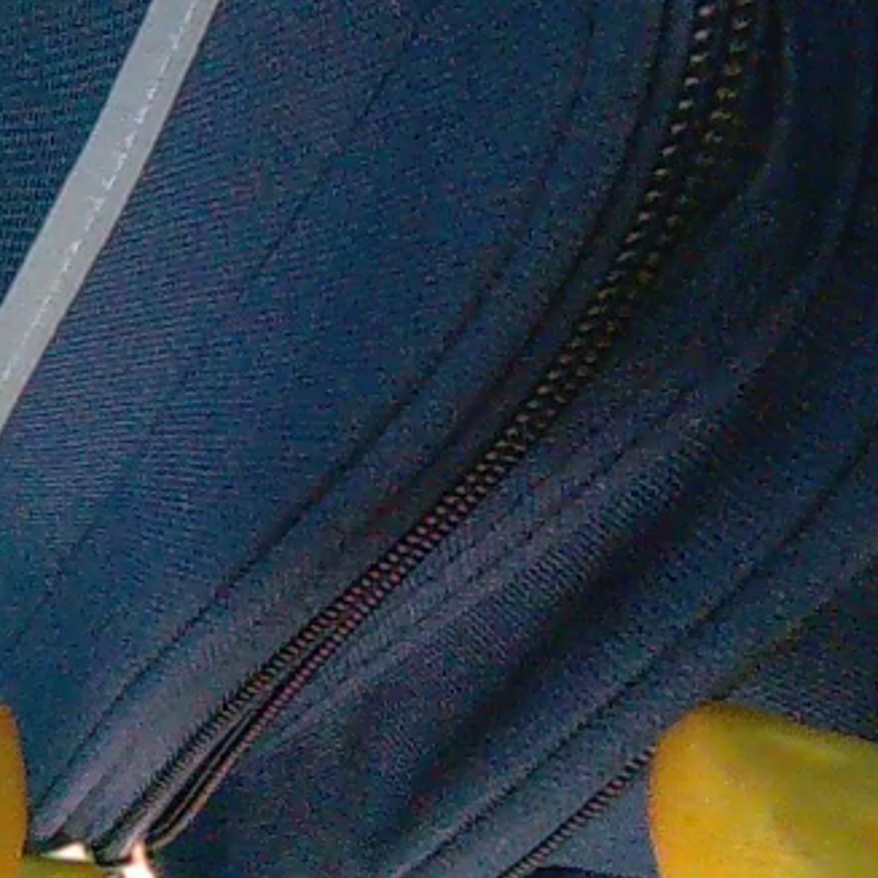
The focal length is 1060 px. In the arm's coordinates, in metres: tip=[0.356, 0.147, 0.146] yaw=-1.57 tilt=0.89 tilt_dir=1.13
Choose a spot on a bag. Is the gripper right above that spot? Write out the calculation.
Bag: pixel (460, 208)
Where the gripper would land: (534, 669)
Gap right in the image ~ 0.002 m
Gap up in the image ~ 0.048 m
Image right, in the arm's axes = (cos(yaw), sin(yaw)) = (cos(-1.57), sin(-1.57)) = (0.001, -1.000)
Image up, in the arm's axes = (-sin(yaw), cos(yaw)) = (1.000, 0.001)
Move = gap right * image right + gap up * image up = 0.002 * (0.001, -1.000) + 0.048 * (1.000, 0.001) = (0.048, -0.002) m
Target = tip + move = (0.356, 0.147) + (0.048, -0.002) = (0.404, 0.145) m
Distance to move = sqrt(0.048**2 + (-0.002)**2) = 0.048 m
Lined up (within 0.02 m)? 0.048 >= 0.02, so no
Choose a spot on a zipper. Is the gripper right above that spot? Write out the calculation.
Zipper: pixel (704, 149)
Where the gripper would land: (534, 669)
Gap right in the image ~ 0.021 m
Gap up in the image ~ 0.052 m
Image right, in the arm's axes = (cos(yaw), sin(yaw)) = (cos(-1.57), sin(-1.57)) = (0.001, -1.000)
Image up, in the arm's axes = (-sin(yaw), cos(yaw)) = (1.000, 0.001)
Move = gap right * image right + gap up * image up = 0.021 * (0.001, -1.000) + 0.052 * (1.000, 0.001) = (0.052, -0.021) m
Target = tip + move = (0.356, 0.147) + (0.052, -0.021) = (0.408, 0.126) m
Distance to move = sqrt(0.052**2 + (-0.021)**2) = 0.056 m
Lined up (within 0.02 m)? 0.056 >= 0.02, so no
